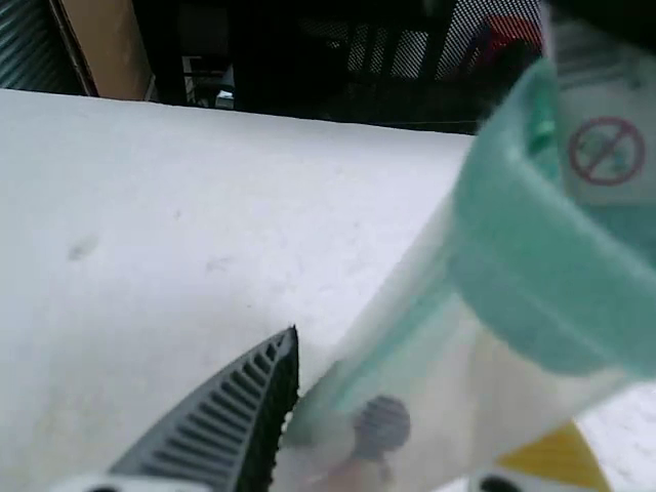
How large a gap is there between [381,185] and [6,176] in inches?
11.75

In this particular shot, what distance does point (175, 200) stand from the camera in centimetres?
36.0

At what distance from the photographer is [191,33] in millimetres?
1405

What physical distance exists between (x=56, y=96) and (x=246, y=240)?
0.841 ft

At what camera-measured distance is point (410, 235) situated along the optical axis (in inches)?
14.58

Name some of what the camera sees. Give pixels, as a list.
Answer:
- pouch [533, 278]

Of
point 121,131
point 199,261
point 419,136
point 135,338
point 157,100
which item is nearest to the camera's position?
point 135,338

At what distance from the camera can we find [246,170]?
40.0cm

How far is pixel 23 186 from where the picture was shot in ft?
1.14

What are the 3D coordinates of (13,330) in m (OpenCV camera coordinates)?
(-0.178, 0.048, 0.262)

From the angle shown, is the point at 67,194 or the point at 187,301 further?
the point at 67,194

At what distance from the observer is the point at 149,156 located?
394 millimetres

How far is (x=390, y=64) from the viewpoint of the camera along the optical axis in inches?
23.11

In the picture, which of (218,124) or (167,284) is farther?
(218,124)

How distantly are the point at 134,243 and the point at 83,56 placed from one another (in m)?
0.75

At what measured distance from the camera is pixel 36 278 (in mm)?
290

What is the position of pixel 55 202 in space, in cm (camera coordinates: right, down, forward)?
(-19.9, -3.2, 34.0)

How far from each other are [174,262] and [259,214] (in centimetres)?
7.8
